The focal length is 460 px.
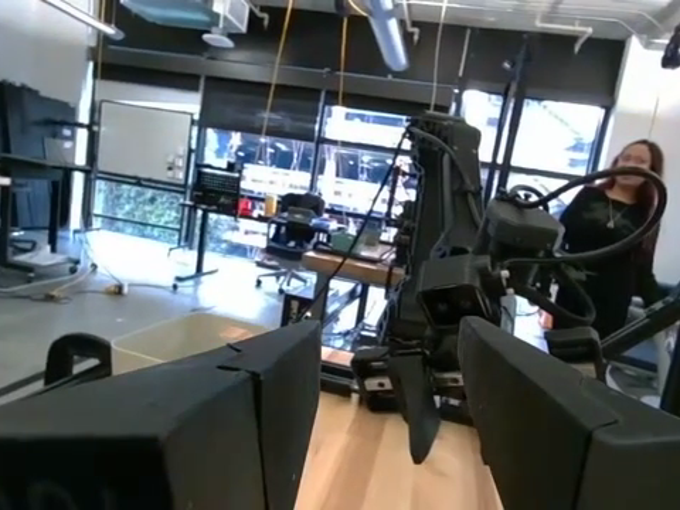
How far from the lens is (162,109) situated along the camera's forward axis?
14.978 ft

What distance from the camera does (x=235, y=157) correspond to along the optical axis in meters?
4.507

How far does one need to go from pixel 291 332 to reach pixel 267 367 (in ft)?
0.068

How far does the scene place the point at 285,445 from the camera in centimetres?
7.2

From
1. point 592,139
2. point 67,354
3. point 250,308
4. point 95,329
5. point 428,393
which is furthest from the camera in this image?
point 592,139

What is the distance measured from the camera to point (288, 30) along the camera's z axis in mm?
4366

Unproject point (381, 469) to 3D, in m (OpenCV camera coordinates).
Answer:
(0.046, 0.236, 0.500)

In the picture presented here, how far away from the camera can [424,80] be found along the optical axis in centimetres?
417.2

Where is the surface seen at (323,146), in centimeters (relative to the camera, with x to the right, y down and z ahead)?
(-15.2, -102.0, 434.0)

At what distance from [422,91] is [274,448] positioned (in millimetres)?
4456

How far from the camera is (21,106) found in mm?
3907

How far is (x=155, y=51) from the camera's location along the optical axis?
4650 mm

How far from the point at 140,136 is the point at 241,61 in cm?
125.9

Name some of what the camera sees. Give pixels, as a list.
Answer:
- person [619, 227]

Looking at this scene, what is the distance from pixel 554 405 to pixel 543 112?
4.624 meters

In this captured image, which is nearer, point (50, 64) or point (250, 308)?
point (250, 308)

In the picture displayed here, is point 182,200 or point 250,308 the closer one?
point 250,308

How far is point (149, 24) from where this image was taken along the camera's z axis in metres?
4.632
